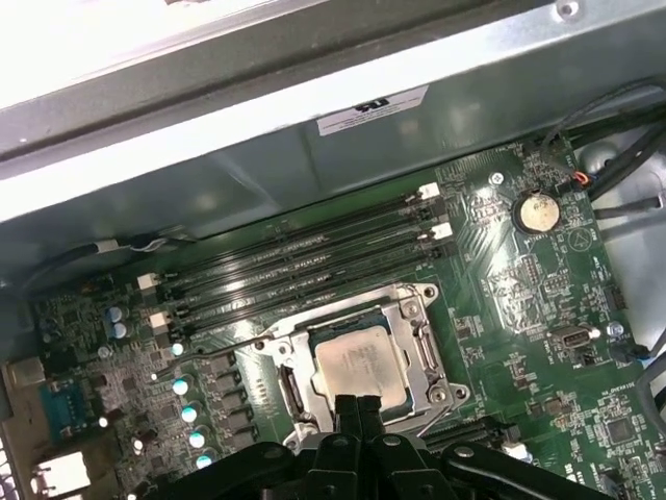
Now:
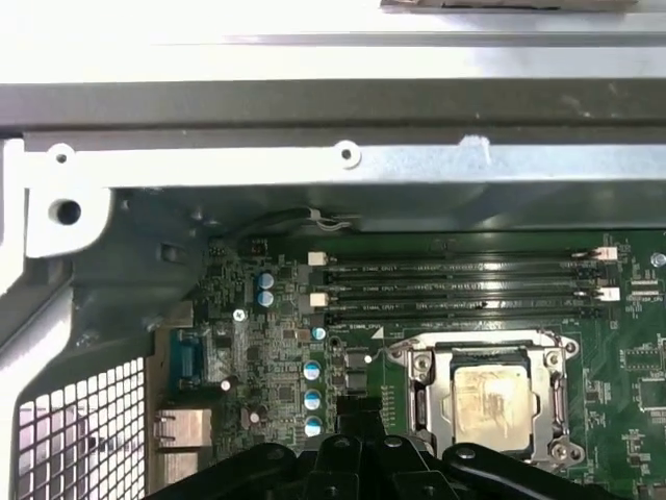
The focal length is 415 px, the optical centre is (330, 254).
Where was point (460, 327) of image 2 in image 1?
[314, 303]
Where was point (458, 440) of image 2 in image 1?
hidden
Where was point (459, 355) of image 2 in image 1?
[317, 332]
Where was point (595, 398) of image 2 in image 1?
[468, 334]
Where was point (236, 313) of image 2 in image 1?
[100, 351]
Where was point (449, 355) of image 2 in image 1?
[305, 335]
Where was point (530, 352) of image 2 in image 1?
[385, 309]
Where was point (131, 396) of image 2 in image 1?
out of view
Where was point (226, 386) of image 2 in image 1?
[104, 423]
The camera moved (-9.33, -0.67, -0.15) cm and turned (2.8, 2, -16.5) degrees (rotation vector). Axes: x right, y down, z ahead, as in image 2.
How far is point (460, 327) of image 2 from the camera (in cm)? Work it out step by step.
Match in image 1: (314, 303)
Lens distortion: small
With the camera's turn undone = (314, 303) rotated by (-2.8, -2, 16.5) degrees = (283, 315)
Parallax in x = 283 - 460 = -177 px
Pixels from centre = 283 - 330 = -47 px
Depth = (focal length * move right - pixels from centre * move ahead) / parallax = (415 * (-9.33) - (-47) * (-0.15)) / (-177) = (-3871.95 - 7.05) / (-177) = -3879 / (-177) = 21.9 cm
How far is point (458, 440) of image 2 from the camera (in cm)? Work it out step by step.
Match in image 1: hidden, so can't triangulate
Estimated depth ~ 20.8 cm
